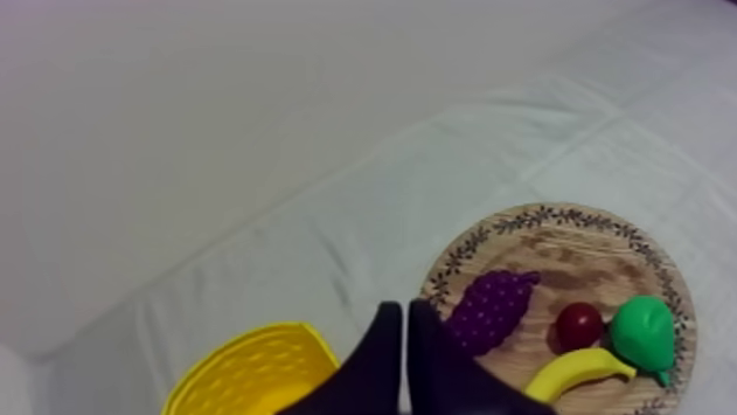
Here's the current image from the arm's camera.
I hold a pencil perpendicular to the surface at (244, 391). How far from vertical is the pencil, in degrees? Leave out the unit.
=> 80
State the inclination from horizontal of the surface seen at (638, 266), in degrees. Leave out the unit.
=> 15
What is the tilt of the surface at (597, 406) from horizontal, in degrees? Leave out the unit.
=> 14
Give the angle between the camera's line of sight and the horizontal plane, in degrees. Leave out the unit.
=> 47
